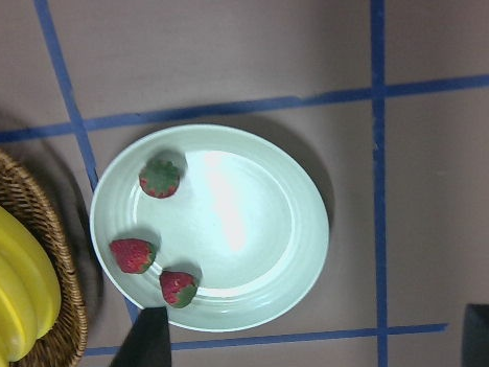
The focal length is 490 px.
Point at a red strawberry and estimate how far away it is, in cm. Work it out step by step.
Position in the image: (133, 253)
Edges: (114, 256), (155, 256)
Size in the image = 155 − 114 = 41 px
True size ≈ 3.4 cm
Distance = focal length × true size ÷ size in the image = 490 × 3.4 ÷ 41 = 40.6 cm
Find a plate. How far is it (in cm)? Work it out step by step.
Position in the image: (242, 226)
Edges: (105, 173), (314, 281)
Size in the image = √((314 − 105)² + (281 − 173)²) = 235 px
True size ≈ 19.3 cm
Distance = focal length × true size ÷ size in the image = 490 × 19.3 ÷ 235 = 40.2 cm
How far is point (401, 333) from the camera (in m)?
0.471
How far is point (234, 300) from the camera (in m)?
0.448
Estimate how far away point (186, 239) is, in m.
0.428
